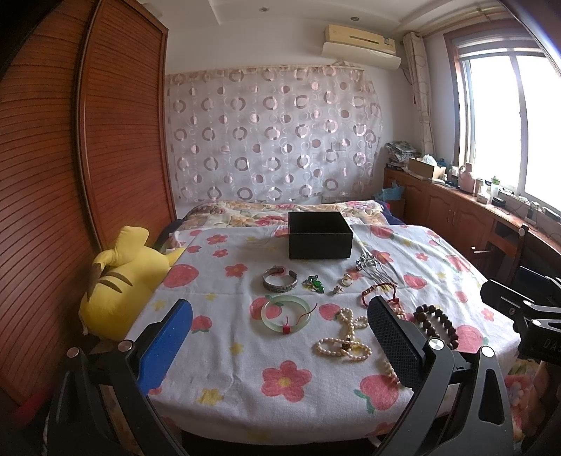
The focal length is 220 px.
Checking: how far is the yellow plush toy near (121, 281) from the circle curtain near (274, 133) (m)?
approx. 1.94 m

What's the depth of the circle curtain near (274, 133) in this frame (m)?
approx. 1.98 m

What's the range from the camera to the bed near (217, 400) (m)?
approx. 0.17 m

